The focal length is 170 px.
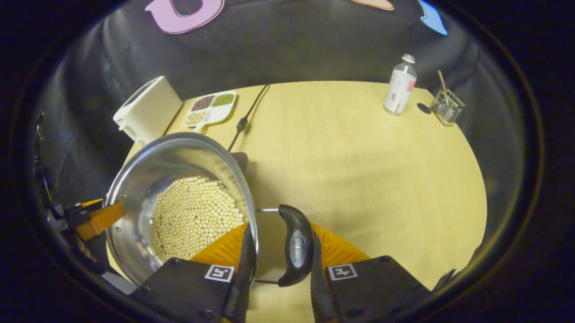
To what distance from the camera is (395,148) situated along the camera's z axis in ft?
1.03

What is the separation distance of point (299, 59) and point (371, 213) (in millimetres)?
490

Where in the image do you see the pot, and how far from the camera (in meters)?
(155,174), 0.205 meters

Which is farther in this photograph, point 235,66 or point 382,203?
point 235,66

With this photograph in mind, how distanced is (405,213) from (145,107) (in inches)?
26.51

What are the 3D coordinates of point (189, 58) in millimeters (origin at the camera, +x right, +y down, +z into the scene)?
(-294, -358, 337)

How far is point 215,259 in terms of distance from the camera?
0.254 feet

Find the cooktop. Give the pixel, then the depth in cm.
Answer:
(241,159), 27.2 cm

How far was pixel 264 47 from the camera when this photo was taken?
1.161 feet

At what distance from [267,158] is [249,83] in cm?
33.1

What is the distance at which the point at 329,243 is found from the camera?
0.10 metres

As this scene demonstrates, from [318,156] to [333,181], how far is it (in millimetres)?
67

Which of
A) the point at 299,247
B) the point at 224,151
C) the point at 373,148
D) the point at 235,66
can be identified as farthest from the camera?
the point at 235,66

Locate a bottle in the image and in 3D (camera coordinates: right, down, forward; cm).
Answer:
(399, 86), at (27.7, -20.3, 29.1)

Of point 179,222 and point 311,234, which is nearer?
point 311,234

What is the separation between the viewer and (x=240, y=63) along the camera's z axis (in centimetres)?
39.9

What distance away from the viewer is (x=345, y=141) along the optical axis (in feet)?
1.11

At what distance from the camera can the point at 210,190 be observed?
0.710 feet

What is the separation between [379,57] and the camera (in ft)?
1.19

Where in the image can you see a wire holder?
[446,106]

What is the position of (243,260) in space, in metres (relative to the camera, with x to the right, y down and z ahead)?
(-0.026, 0.071, 0.082)
